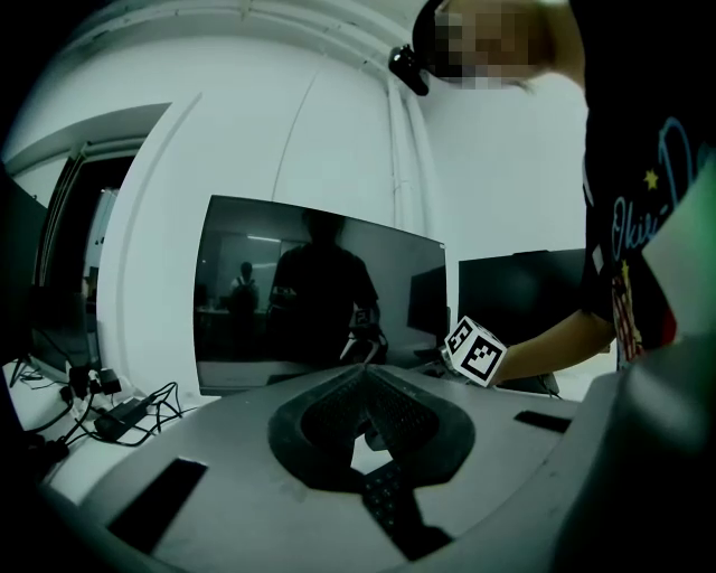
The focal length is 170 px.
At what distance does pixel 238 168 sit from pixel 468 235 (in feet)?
3.312

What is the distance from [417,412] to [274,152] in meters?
0.759

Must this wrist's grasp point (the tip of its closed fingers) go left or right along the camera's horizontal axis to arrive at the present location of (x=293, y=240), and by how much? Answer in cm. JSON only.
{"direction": "left", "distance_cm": 13.4}

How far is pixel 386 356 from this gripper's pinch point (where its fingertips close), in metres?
0.289

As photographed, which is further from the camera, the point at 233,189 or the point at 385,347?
the point at 233,189

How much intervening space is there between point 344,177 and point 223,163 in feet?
1.471

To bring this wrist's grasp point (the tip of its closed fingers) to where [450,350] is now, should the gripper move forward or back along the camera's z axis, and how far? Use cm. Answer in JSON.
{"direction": "forward", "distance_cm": 13.8}

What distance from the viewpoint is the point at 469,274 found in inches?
22.75

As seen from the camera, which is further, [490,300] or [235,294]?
[490,300]

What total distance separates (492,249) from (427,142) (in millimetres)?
780

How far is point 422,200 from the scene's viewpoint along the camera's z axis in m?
0.834

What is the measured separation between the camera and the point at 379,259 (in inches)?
14.97

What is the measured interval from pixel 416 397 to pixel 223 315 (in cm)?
30.4

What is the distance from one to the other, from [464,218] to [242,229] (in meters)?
0.942

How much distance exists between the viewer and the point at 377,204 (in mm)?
695

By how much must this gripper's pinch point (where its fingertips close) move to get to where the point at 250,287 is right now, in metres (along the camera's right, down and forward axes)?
(-0.197, -0.050, 0.147)

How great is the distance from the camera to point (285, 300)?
28.4 centimetres

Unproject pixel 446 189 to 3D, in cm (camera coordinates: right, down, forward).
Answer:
(49.9, -55.9, 84.7)

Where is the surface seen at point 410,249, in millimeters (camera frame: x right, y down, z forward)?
(127, -95, 426)

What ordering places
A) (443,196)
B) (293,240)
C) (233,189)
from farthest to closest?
(443,196), (233,189), (293,240)

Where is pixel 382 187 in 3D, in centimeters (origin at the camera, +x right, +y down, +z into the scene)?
(9.6, -45.4, 71.5)

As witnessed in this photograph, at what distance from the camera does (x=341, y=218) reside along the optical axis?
343mm

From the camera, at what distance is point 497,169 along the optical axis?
0.636m

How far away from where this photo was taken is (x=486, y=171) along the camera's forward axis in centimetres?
67.9

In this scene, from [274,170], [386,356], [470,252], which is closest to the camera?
[386,356]

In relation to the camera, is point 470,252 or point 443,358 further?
point 470,252

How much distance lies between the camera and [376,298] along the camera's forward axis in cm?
37.0
